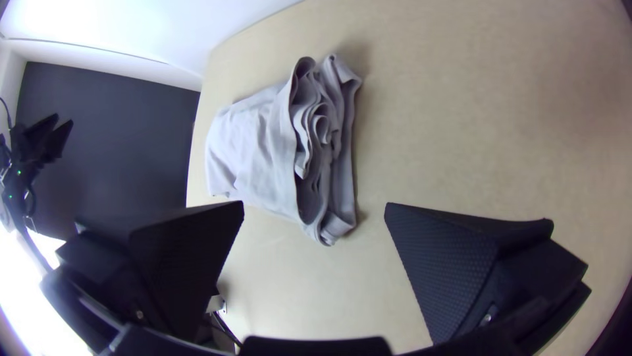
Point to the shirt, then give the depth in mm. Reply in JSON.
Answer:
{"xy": [322, 144], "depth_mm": 238}

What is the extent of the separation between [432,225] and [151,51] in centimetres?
96.5

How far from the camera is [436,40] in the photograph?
185mm

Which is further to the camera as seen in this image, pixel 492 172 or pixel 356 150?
pixel 356 150

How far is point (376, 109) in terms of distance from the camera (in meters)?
0.229

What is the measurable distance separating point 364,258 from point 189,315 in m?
0.200

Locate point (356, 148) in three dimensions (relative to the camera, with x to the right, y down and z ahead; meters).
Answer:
(0.045, -0.002, 0.242)

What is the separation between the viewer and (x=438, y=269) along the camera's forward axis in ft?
0.199

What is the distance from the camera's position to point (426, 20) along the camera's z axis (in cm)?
19.1

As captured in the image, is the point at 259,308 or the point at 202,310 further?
the point at 259,308

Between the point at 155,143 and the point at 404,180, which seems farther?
the point at 155,143

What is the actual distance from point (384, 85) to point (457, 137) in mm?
94

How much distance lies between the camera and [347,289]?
227 millimetres

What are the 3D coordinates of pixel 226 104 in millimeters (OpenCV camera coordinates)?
(-199, -103, 475)

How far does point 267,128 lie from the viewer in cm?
27.4

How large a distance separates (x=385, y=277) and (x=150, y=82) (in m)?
1.692

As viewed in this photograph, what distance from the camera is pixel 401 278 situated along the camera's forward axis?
18.8cm

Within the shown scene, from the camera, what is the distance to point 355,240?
0.752 ft
